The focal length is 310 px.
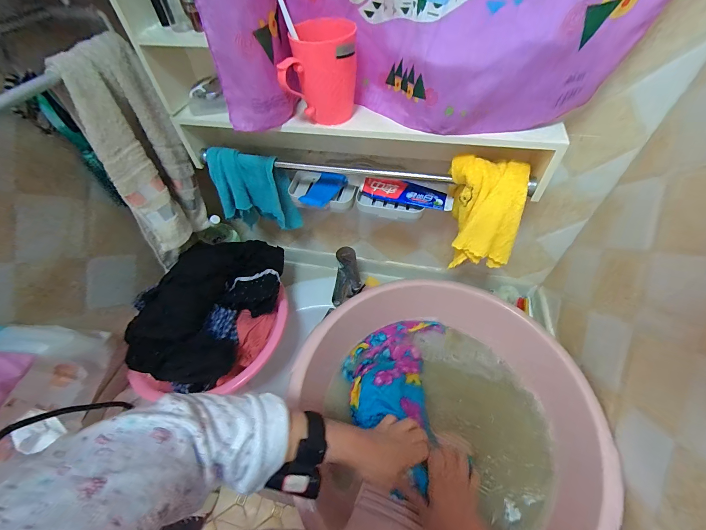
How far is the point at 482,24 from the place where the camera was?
1.122 ft

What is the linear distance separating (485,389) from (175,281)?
0.620 m

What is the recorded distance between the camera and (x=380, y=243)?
792 millimetres

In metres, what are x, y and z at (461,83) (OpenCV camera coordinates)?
(0.131, -0.219, 0.376)

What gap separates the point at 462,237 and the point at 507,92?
20.7 centimetres

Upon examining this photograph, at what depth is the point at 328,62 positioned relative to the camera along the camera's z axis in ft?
1.320

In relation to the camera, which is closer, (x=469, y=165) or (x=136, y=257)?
(x=469, y=165)

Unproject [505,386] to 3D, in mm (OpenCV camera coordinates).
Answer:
(281, 225, 575)

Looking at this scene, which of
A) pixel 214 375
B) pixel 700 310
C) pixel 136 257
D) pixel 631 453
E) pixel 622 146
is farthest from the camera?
pixel 136 257

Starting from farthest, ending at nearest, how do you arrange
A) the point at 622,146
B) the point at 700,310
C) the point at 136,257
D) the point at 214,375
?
the point at 136,257, the point at 214,375, the point at 622,146, the point at 700,310

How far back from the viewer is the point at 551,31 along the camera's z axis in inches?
13.06

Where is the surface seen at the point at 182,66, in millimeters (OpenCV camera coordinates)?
(-269, -314, 490)

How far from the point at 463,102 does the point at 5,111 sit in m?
0.582

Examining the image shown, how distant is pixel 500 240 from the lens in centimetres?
49.0

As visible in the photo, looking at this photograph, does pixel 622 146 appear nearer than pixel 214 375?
Yes

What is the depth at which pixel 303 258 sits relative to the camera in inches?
34.04

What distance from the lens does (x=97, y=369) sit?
51.9 cm

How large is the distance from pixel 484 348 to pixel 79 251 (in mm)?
795

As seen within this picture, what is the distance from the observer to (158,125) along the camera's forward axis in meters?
0.511

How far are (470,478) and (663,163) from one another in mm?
511

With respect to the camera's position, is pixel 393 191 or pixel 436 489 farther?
pixel 393 191

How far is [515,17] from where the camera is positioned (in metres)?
0.333

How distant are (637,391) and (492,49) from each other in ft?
1.584
